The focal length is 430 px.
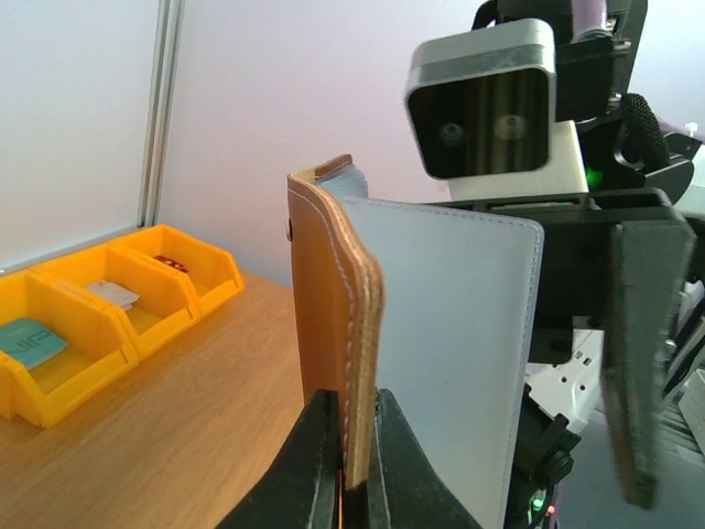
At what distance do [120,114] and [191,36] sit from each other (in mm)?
188

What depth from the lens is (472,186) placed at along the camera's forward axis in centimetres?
16.1

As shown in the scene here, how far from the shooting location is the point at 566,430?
0.430 metres

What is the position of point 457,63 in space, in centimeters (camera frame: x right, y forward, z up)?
(3.2, 12.7, 5.9)

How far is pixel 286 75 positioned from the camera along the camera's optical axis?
0.744 meters

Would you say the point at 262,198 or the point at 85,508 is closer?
the point at 85,508

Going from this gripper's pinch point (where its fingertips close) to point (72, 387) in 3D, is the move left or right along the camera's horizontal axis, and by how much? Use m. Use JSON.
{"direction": "left", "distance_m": 0.287}

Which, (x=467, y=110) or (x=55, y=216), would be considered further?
(x=55, y=216)

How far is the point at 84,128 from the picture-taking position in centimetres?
70.6

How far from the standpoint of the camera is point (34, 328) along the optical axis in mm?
525

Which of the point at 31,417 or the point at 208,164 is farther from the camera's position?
the point at 208,164

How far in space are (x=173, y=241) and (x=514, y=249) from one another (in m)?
0.702

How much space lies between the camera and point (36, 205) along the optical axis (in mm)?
679

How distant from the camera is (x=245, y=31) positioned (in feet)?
2.435

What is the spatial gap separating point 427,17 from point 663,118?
365 millimetres

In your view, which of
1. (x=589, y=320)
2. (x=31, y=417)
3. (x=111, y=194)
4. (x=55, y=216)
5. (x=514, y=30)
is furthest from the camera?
(x=111, y=194)

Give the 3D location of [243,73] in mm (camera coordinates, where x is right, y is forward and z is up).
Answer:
(-188, 766, 336)

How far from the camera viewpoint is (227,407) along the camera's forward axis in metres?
0.530

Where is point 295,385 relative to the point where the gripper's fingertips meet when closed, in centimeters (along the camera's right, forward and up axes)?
(-7.5, 50.5, -13.9)

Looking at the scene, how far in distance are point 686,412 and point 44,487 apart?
3.242 feet

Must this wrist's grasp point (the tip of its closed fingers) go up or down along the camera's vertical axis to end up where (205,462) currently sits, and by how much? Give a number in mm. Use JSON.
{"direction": "down", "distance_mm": 180}

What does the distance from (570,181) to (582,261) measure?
0.096 ft

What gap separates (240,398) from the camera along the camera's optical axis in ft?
1.802

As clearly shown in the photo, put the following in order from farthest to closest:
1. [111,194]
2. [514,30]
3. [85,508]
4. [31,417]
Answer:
[111,194], [31,417], [85,508], [514,30]

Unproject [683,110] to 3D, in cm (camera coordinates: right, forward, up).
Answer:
(45.7, 58.3, 20.6)

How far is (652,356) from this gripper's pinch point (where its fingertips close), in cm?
8.0

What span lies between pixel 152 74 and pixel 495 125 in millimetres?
835
